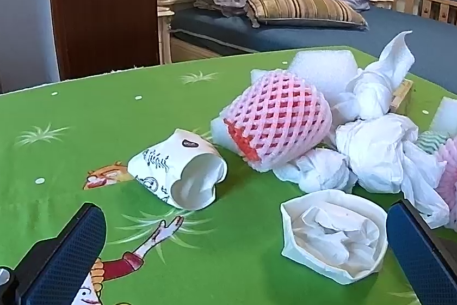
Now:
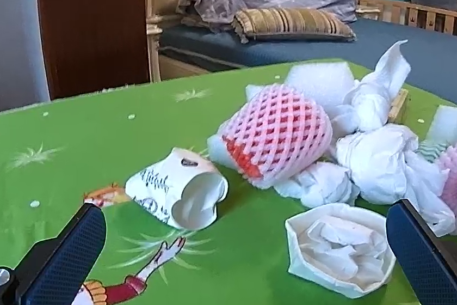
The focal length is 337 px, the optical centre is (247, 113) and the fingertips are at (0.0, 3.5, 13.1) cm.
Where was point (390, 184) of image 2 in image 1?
[387, 173]
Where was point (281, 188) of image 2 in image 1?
[280, 172]
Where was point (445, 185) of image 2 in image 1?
[442, 178]
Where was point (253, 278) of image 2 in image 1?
[247, 259]
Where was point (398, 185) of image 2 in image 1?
[395, 175]
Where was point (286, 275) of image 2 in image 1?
[279, 257]
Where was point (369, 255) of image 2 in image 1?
[361, 242]
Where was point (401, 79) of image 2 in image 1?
[404, 70]
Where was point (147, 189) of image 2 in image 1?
[148, 169]
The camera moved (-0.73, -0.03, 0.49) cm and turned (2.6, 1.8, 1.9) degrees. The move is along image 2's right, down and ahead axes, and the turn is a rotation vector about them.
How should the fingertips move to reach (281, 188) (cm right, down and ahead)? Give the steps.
Match in image 1: (280, 172)
Lens distortion: small
Without the rotation = (280, 172) rotated by (-2.6, -1.8, -1.9) degrees = (272, 187)
Disparity in x = 272 - 281 = -9 px, too small to triangulate
Estimated depth ≈ 27.5 cm
Right of the camera ≈ 2.8 cm
Down from the camera ≈ 6.3 cm
From the fingertips = (right, down, depth) - fingertips = (2.8, 6.3, 27.5) - (0.0, 3.5, 13.1) = (2.8, 2.8, 14.4) cm
If I closed now, would that point be between the fingertips? no
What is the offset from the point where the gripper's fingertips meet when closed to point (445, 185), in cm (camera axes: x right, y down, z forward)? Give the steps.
Match in image 1: (442, 178)
Lens distortion: too large to triangulate
Estimated depth ≈ 23.3 cm
Right of the camera ≈ 16.0 cm
Down from the camera ≈ 5.9 cm
From the fingertips = (right, down, depth) - fingertips = (16.0, 5.9, 23.3) - (0.0, 3.5, 13.1) = (16.0, 2.4, 10.2) cm
If I closed now, would that point be between the fingertips? no
